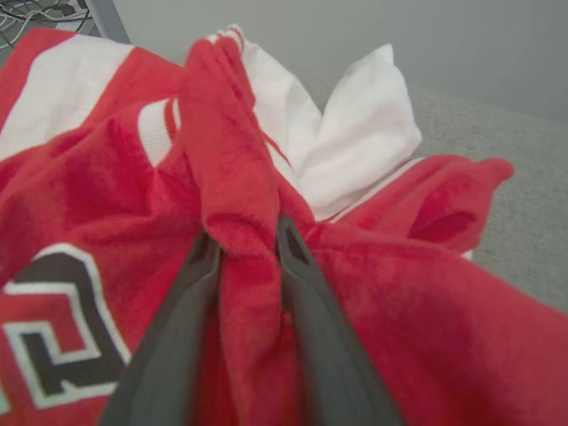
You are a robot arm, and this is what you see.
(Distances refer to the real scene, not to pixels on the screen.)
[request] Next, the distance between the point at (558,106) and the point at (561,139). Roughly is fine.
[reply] 31 cm
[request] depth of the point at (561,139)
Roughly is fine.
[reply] 17 cm
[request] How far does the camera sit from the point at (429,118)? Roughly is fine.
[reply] 18 cm
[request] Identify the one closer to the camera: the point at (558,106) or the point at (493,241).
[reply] the point at (493,241)
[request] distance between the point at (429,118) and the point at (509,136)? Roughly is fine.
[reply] 4 cm
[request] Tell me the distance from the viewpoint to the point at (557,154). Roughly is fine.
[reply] 17 cm
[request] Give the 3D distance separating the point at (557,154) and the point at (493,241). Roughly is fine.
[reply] 8 cm
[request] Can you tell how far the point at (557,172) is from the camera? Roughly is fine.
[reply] 16 cm
